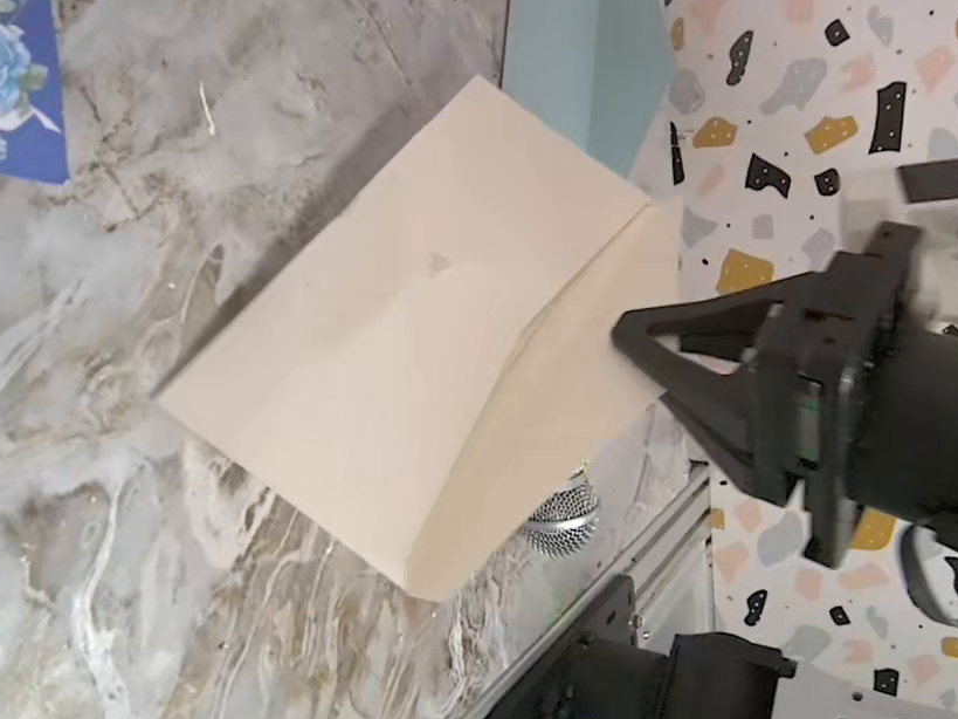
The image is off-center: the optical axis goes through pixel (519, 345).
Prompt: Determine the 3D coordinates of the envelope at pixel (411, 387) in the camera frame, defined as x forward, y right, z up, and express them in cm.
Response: 30.5, -3.9, -0.1

